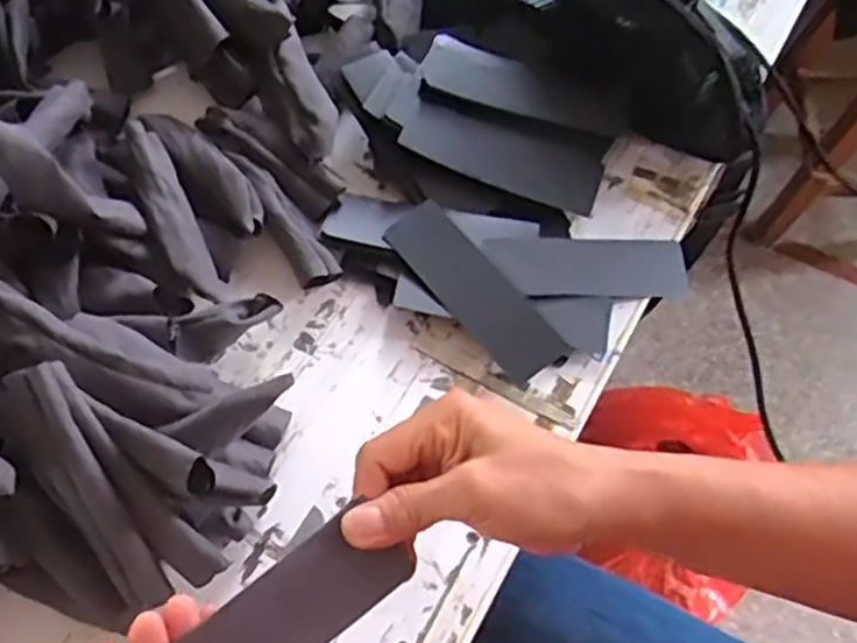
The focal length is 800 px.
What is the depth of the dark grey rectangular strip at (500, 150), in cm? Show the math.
Edges: (404, 123), (598, 190)
Actual size ≈ 15.2 cm
Apparent size = √((598 − 404)² + (190 − 123)²) = 205 px
Distance = focal length × actual size ÷ apparent size = 800 × 15.2 ÷ 205 = 59.3 cm
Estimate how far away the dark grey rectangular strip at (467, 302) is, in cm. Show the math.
Edges: (403, 214), (546, 367)
Actual size ≈ 14.5 cm
Apparent size = √((546 − 403)² + (367 − 214)²) = 209 px
Distance = focal length × actual size ÷ apparent size = 800 × 14.5 ÷ 209 = 55.5 cm
